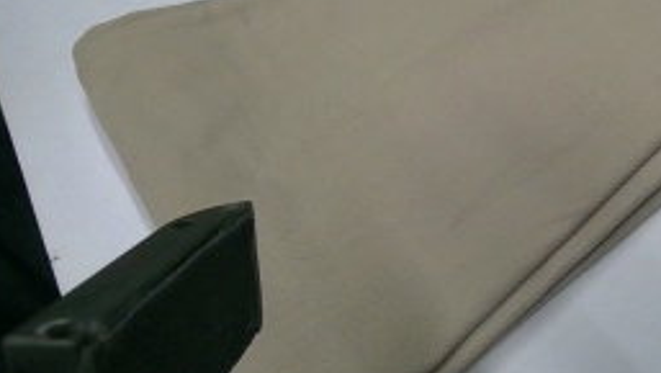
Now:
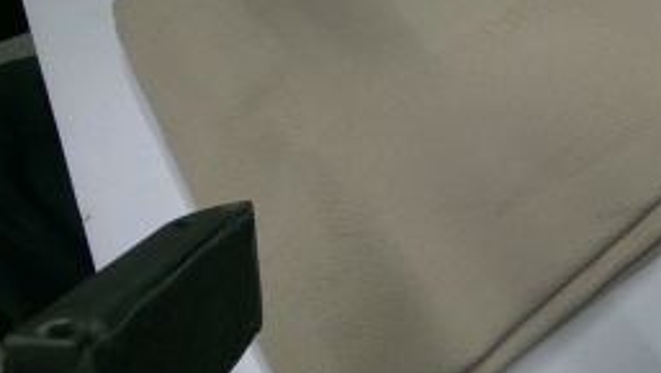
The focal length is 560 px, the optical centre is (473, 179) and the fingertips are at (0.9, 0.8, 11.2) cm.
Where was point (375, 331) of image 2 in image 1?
[337, 346]
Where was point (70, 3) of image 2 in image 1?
[30, 50]
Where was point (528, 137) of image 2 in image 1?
[477, 152]
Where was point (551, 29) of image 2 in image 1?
[496, 50]
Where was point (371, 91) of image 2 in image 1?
[327, 118]
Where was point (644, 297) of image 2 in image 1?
[596, 293]
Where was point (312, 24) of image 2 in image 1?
[268, 58]
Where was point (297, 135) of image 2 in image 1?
[258, 163]
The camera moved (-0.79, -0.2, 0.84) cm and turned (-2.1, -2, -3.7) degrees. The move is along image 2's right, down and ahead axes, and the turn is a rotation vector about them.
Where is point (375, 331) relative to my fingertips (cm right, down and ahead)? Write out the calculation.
In image 1: (337, 346)
Lens distortion: small
Without the rotation = (337, 346) rotated by (2.1, 2, 3.7) degrees = (349, 314)
Disparity in x = 349 - 375 = -26 px
Pixels from centre = 349 - 473 = -124 px
Depth = (focal length · move right - pixels from centre · move ahead) / disparity = (560 · (-0.79) - (-124) · 0.84) / (-26) = (-442.4 - (-104.16)) / (-26) = -338.24 / (-26) = 13.0 cm
Right of the camera = (x - centre x) · depth / focal length = (375 - 473) · 13.0 / 560 = -2.3 cm
Down from the camera = (y - centre y) · depth / focal length = (331 - 179) · 13.0 / 560 = 3.5 cm
Offset = (right, down, depth) - fingertips = (-2.3, 3.5, 13.0) - (0.9, 0.8, 11.2) = (-3.2, 2.7, 1.8) cm
Would the fingertips close on that exact spot? no
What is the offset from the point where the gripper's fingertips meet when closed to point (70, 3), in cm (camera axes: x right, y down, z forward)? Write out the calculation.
In image 1: (30, 50)
Lens distortion: small
Without the rotation = (30, 50) rotated by (2.1, 2, 3.7) degrees = (66, 5)
Disparity in x = 66 - 70 = -4 px, too small to triangulate
Estimated depth ≈ 23.6 cm
Right of the camera ≈ -17.2 cm
Down from the camera ≈ -7.5 cm
Offset = (right, down, depth) - fingertips = (-17.2, -7.5, 23.6) - (0.9, 0.8, 11.2) = (-18.1, -8.3, 12.4) cm
Would the fingertips close on that exact spot? no
